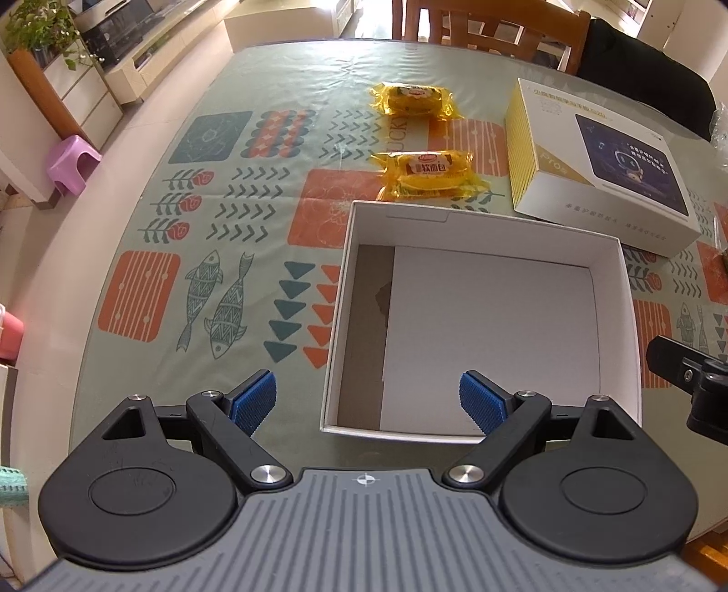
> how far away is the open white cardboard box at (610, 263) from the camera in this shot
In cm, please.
25.5
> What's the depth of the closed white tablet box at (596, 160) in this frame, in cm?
27.7
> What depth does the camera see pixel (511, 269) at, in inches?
11.7
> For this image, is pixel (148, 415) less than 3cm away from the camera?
no
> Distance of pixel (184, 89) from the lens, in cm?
164.7
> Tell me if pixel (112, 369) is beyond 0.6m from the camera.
no
